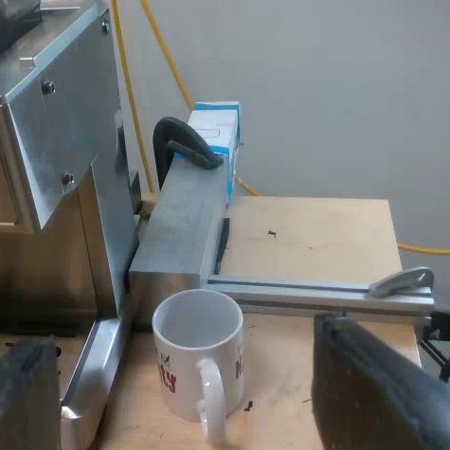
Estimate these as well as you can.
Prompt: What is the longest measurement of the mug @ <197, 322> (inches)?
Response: 4.7 in

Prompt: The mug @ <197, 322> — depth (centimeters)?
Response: 56.1 cm

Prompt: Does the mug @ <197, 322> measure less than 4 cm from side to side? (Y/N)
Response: N

